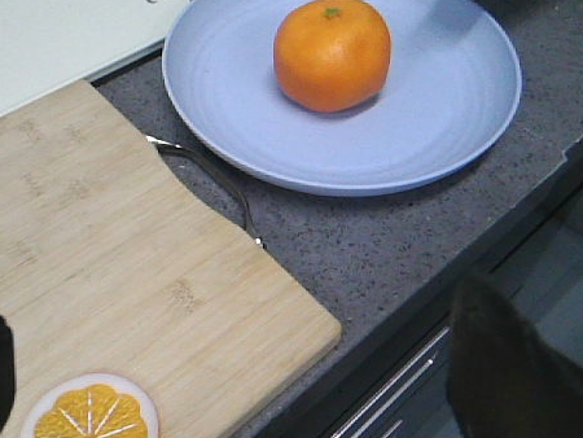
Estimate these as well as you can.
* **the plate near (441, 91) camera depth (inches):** 17
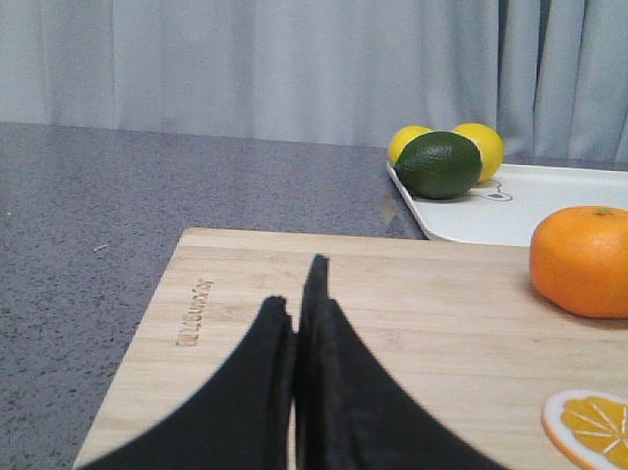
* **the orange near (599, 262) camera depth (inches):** 12
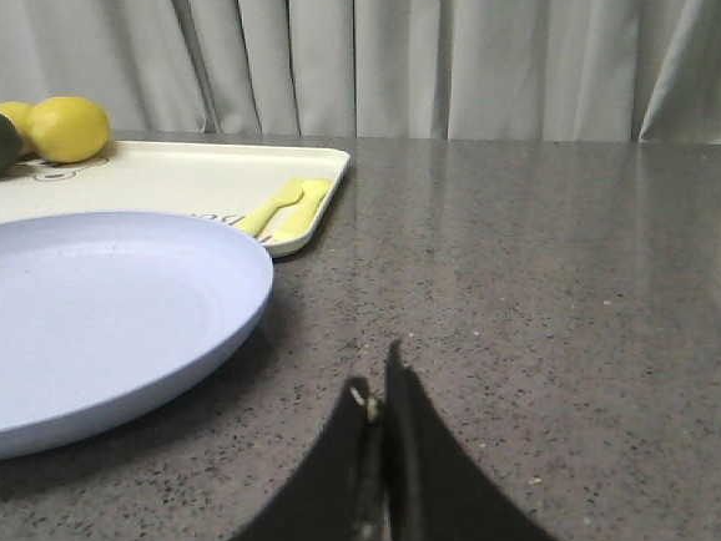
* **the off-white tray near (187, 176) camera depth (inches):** 23
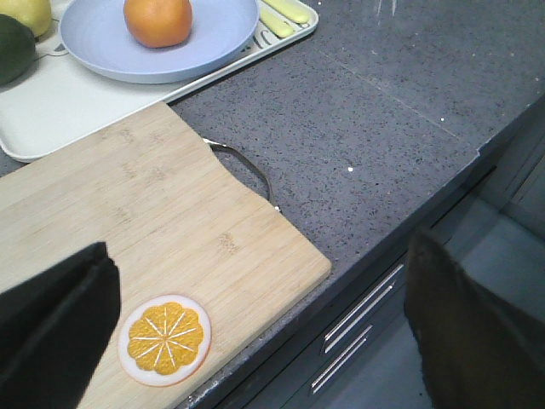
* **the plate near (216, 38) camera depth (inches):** 20
